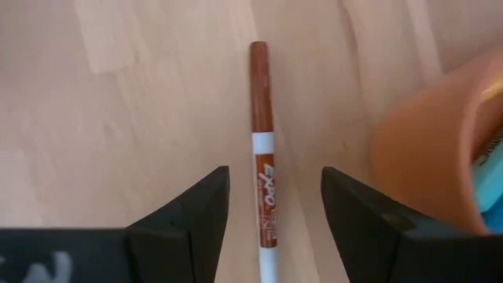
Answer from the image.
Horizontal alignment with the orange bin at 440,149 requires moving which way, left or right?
right
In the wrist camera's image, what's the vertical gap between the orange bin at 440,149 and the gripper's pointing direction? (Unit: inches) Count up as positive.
1.0
